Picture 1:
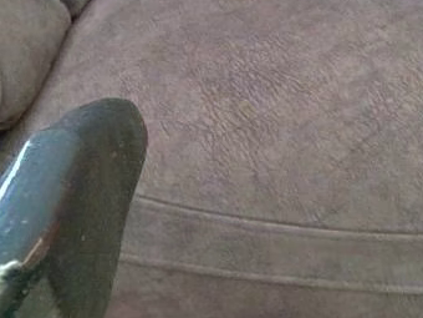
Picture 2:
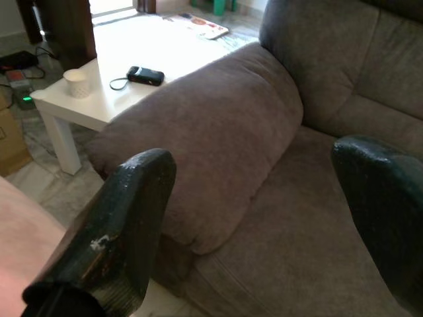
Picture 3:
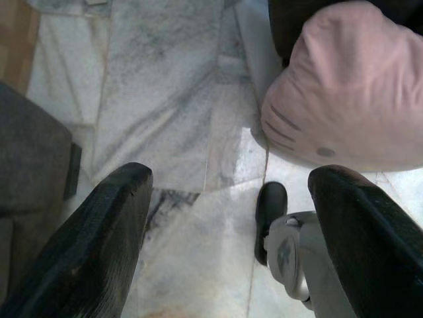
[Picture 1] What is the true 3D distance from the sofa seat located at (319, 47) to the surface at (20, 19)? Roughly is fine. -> The sofa seat located at (319, 47) and the surface at (20, 19) are 18 cm apart.
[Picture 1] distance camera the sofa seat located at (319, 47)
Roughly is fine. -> The sofa seat located at (319, 47) has a depth from the camera of 31 cm.
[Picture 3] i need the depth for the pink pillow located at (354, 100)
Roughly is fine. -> The distance from the camera to the pink pillow located at (354, 100) is 38 cm.
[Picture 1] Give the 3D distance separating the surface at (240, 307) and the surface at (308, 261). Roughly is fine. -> Taking depth into account, the surface at (240, 307) and the surface at (308, 261) are 5 cm apart.
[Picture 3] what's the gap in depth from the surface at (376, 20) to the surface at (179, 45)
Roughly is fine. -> Behind the surface at (376, 20), at a greater camera distance, sits the surface at (179, 45), by 35 cm.
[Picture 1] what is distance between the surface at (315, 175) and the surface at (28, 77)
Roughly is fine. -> From the surface at (315, 175) to the surface at (28, 77) it is 18 cm.
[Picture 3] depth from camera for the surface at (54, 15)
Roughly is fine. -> The photo places the surface at (54, 15) at a depth of 71 cm.
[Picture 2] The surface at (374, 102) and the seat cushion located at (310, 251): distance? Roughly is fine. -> The distance from the surface at (374, 102) to the seat cushion located at (310, 251) is 44 cm.
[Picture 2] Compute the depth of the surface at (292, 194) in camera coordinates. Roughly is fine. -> The photo places the surface at (292, 194) at a depth of 53 cm.
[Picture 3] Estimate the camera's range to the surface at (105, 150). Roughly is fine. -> Measured from the camera, the surface at (105, 150) is 67 cm away.
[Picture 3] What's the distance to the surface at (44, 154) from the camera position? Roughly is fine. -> The surface at (44, 154) lies at roughly 49 cm from the camera.
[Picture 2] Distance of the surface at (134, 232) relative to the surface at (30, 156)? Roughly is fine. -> The Euclidean distance from the surface at (30, 156) to the surface at (134, 232) measures 117 cm.
